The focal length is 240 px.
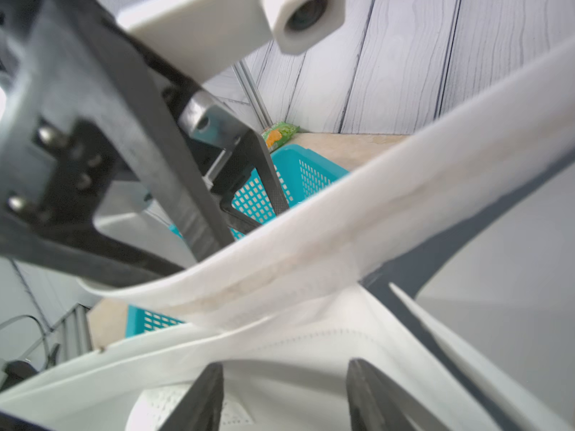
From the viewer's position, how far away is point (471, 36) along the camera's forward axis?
46.5cm

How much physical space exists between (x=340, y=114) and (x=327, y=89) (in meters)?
0.066

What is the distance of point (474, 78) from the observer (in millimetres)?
482

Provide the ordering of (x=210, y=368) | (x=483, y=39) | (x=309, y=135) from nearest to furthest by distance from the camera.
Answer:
(x=210, y=368)
(x=483, y=39)
(x=309, y=135)

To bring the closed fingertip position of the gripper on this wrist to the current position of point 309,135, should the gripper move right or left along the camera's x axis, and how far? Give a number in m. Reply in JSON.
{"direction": "right", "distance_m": 0.068}

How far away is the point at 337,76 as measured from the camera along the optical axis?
24.53 inches

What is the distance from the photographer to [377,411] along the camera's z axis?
2.56 inches

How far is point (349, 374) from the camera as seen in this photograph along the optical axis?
0.087m

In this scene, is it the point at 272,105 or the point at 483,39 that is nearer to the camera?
the point at 483,39

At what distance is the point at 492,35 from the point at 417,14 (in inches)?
5.30

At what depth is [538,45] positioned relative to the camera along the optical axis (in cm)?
42.7

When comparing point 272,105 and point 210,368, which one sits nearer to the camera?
point 210,368

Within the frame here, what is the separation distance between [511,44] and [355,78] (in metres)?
0.277

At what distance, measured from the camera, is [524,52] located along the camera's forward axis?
43.5cm

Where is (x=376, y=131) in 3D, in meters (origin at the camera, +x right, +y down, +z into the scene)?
(0.227, -0.197, 0.634)

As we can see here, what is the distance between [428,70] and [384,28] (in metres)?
0.123

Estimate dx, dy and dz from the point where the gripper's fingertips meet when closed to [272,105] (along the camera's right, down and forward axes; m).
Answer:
(-0.048, -0.374, 0.682)

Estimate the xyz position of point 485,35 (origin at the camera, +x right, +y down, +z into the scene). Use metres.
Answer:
(0.354, -0.299, 0.457)

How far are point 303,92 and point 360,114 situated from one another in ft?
0.573

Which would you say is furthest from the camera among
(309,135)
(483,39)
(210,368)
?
(309,135)

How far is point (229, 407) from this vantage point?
11.3 centimetres

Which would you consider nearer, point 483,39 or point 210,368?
point 210,368

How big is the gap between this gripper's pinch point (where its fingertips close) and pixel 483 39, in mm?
618

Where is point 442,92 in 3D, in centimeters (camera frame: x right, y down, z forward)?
(32.1, -23.6, 52.0)

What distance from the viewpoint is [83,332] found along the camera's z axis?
50.1 centimetres

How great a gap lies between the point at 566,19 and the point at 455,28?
0.485 feet
